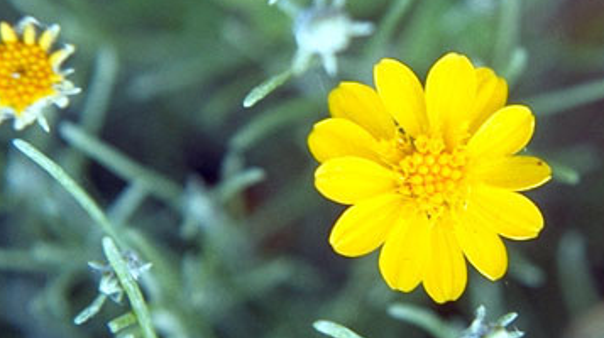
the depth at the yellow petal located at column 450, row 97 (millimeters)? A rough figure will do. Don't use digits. One hundred thirteen millimetres
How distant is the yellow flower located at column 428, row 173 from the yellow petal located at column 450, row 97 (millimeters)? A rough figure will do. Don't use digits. Six millimetres
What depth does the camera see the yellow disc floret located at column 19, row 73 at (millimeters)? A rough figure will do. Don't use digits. One hundred fifteen millimetres
